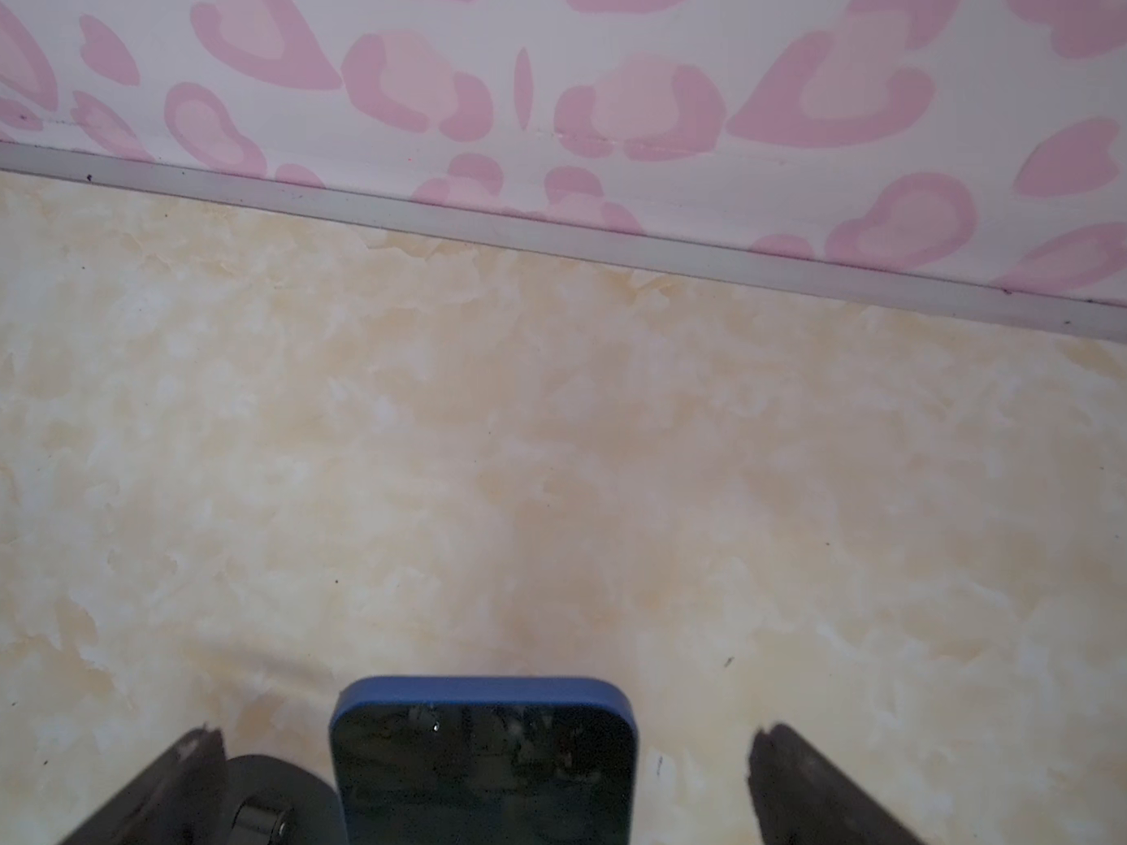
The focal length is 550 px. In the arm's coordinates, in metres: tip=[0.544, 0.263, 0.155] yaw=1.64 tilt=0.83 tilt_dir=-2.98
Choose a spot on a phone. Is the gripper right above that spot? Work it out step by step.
Phone: pixel (485, 769)
Spot straight below the gripper: (490, 740)
Gap right in the picture: about -0.001 m
Gap up in the picture: about -0.006 m
Picture right, in the arm's axes = (cos(yaw), sin(yaw)) = (cos(1.64), sin(1.64)) = (-0.069, 0.998)
Picture up, in the arm's axes = (-sin(yaw), cos(yaw)) = (-0.998, -0.069)
Move = gap right * picture right + gap up * picture up = -0.001 * (-0.069, 0.998) + (-0.006) * (-0.998, -0.069) = (0.006, -0.001) m
Target = tip + move = (0.544, 0.263) + (0.006, -0.001) = (0.550, 0.262) m
Length of the move = sqrt(0.006^2 + (-0.001)^2) = 0.006 m
Lined up (within 0.02 m)? 0.006 < 0.02, so yes
